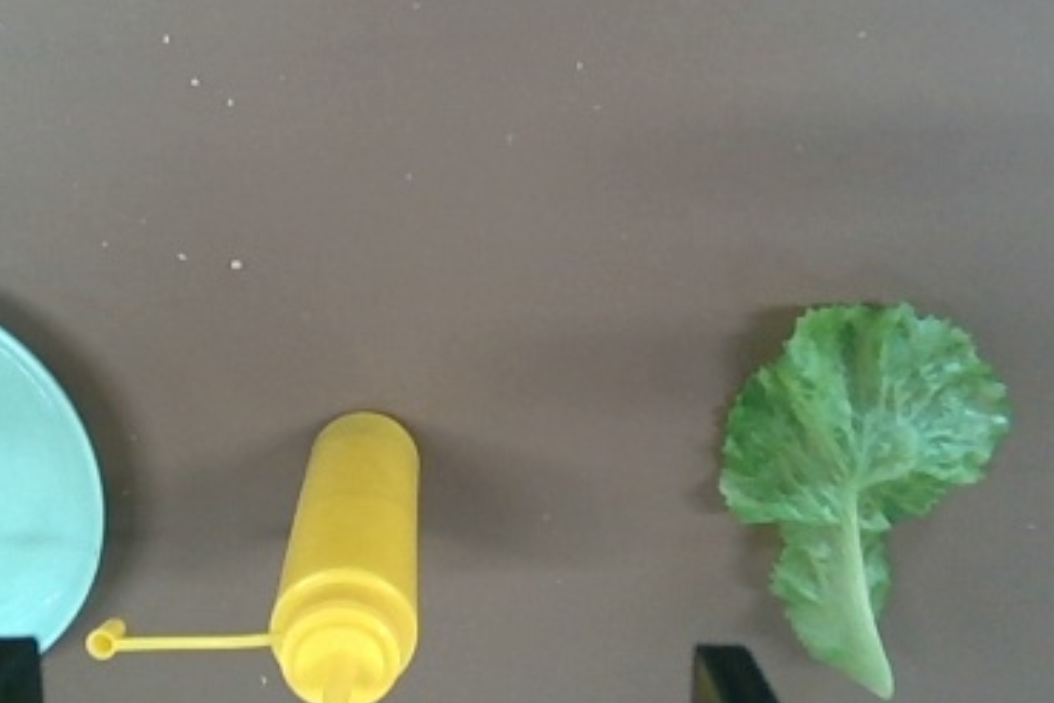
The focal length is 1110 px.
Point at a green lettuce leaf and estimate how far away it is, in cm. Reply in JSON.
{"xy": [878, 412], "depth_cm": 46.1}
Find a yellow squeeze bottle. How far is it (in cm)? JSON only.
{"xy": [344, 618], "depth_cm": 34.2}
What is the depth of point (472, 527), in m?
0.495
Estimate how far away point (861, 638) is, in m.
0.465
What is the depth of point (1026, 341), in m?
0.471
